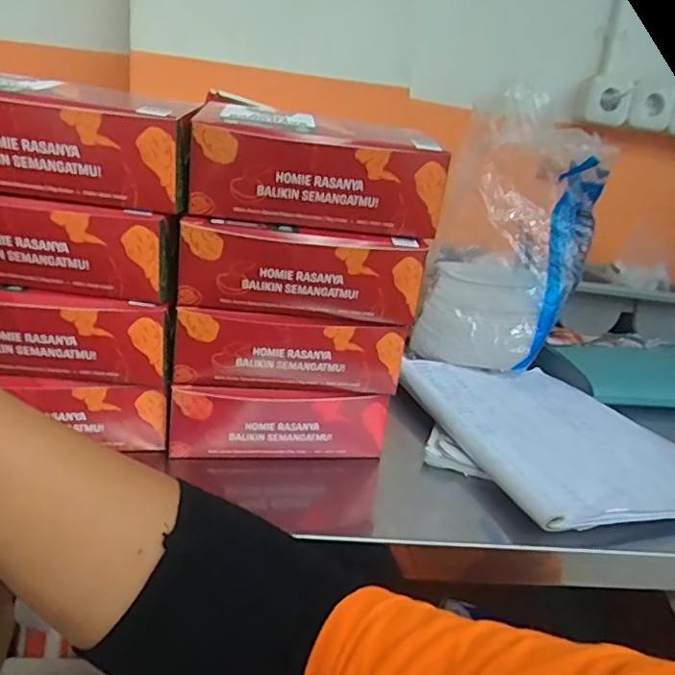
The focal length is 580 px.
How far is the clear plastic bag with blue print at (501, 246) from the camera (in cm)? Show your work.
Endpoints: (546, 95), (471, 368)
Physical span ≈ 34.3 cm
Apparent span = √((546 − 471)² + (368 − 95)²) = 283 px
Depth = focal length × physical span ÷ apparent span = 580 × 34.3 ÷ 283 = 70.3 cm
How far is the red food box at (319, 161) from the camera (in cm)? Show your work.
Endpoints: (189, 156), (445, 187)
Physical span ≈ 18.6 cm
Apparent span = √((445 − 189)² + (187 − 156)²) = 258 px
Depth = focal length × physical span ÷ apparent span = 580 × 18.6 ÷ 258 = 41.8 cm
